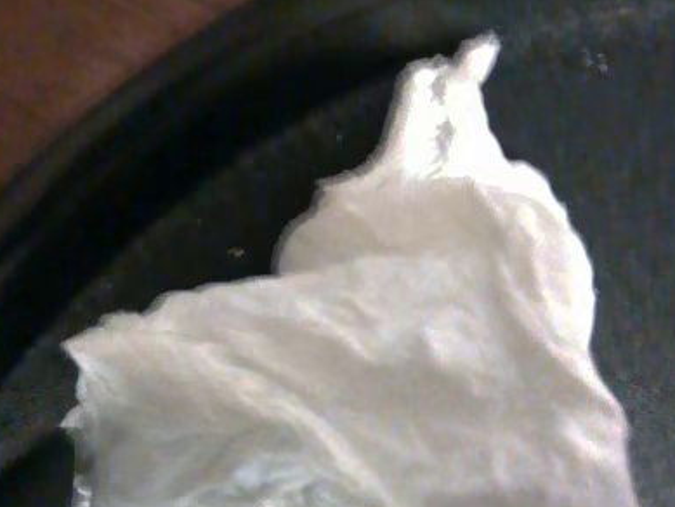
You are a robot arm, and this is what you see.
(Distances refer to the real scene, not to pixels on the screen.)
Measured point to point, pixel (21, 436) and pixel (285, 197) are 65 mm apart.
Looking through the camera, pixel (217, 242) is about 96 mm away.
The distance from the camera to pixel (582, 315) is 94 mm.
Seen from the camera, pixel (597, 122) lies at a depth of 105 mm.
Looking through the camera, pixel (559, 320) is about 90 mm away.
The distance from the camera to pixel (285, 197) is 97 mm.
The distance between the lens and pixel (21, 436) is 95 mm.
From where the picture was taken, pixel (436, 332) is about 87 mm away.
